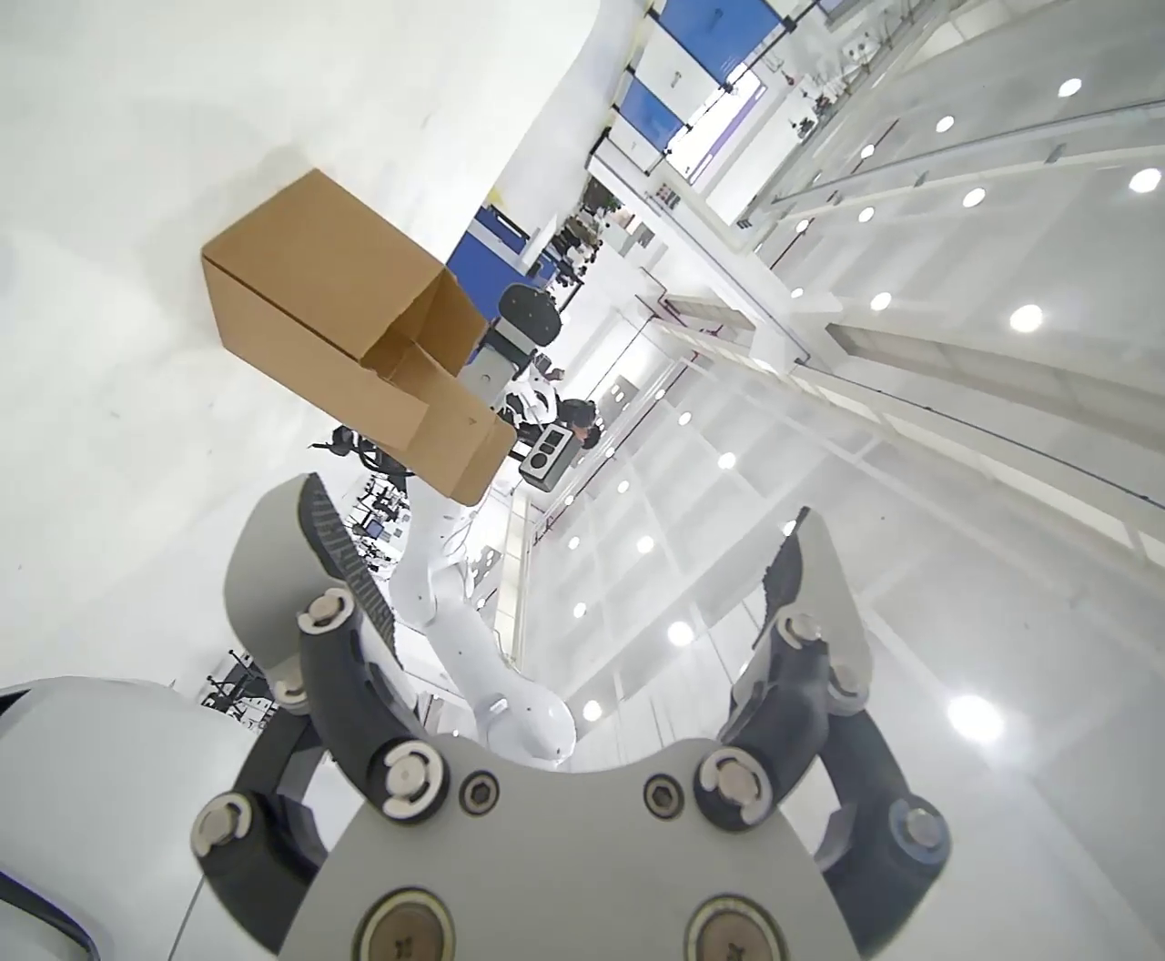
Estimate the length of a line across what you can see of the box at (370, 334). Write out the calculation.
True span ≈ 11.1 cm
Edge pixels: (318, 406), (429, 255)
Span in the image = √((429 − 318)² + (406 − 255)²) = 187 px
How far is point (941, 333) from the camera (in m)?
4.26
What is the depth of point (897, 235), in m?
5.00
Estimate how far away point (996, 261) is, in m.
3.80
